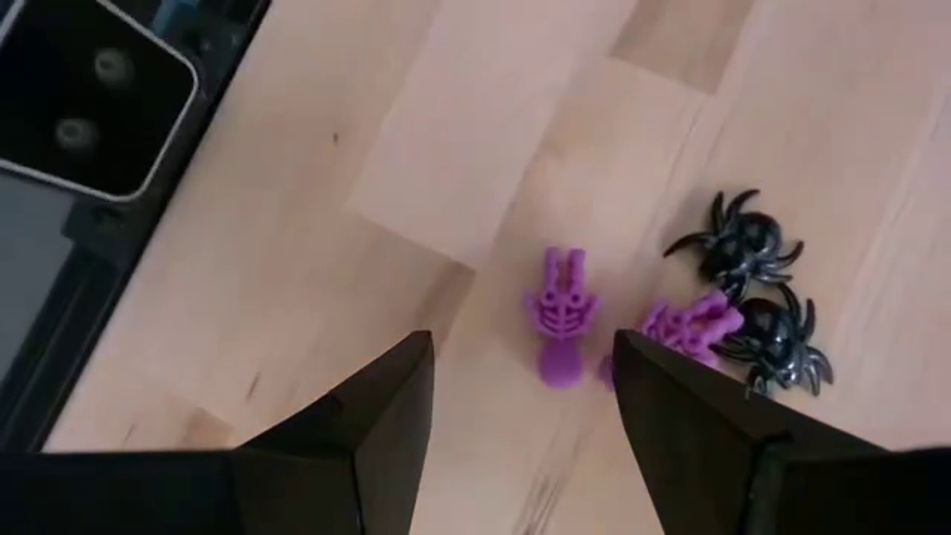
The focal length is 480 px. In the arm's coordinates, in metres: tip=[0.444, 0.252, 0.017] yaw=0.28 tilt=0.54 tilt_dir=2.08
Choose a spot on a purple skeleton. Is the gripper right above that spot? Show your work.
Purple skeleton: pixel (562, 315)
Spot straight below the gripper: (533, 348)
Offset right in the picture ≈ 0.008 m
Offset up in the picture ≈ 0.008 m
Picture right, in the arm's axes = (cos(yaw), sin(yaw)) = (cos(0.28), sin(0.28)) = (0.961, 0.276)
Picture up, in the arm's axes = (-sin(yaw), cos(yaw)) = (-0.276, 0.961)
Move = offset right · picture right + offset up · picture up = 0.008 · (0.961, 0.276) + 0.008 · (-0.276, 0.961) = (0.005, 0.010) m
Goal = tip + move = (0.444, 0.252) + (0.005, 0.010) = (0.449, 0.262) m
Length of the move = √(0.005² + 0.010²) = 0.011 m
Lined up (within 0.02 m)? 0.011 < 0.02, so yes
